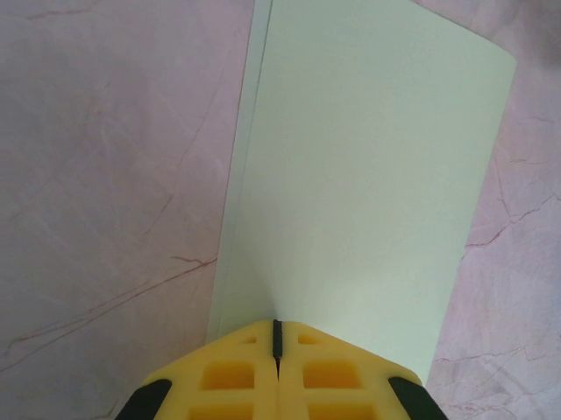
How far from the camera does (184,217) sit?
0.244 feet

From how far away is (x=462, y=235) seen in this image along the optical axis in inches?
5.10

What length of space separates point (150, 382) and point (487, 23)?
0.14m

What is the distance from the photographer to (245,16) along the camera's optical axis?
0.07 meters

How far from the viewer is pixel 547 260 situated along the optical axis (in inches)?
6.86

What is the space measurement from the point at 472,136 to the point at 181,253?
10.4 cm

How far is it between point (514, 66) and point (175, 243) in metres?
0.13

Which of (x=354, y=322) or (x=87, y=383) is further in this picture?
(x=354, y=322)

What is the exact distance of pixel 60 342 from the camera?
0.222 feet

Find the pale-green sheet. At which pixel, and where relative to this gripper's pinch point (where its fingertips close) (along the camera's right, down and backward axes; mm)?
[368,175], offset (26, -45, -5)

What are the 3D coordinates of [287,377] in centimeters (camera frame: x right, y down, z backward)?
(0.2, 3.1, -6.3)

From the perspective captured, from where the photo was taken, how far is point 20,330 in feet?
0.21

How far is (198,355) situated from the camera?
0.07m

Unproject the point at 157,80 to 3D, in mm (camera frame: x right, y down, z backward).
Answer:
(-23, -25, -65)

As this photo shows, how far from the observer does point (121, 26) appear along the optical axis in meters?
0.06

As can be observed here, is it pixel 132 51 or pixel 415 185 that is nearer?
pixel 132 51

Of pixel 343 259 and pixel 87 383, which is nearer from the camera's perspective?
pixel 87 383

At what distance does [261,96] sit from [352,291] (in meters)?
0.07
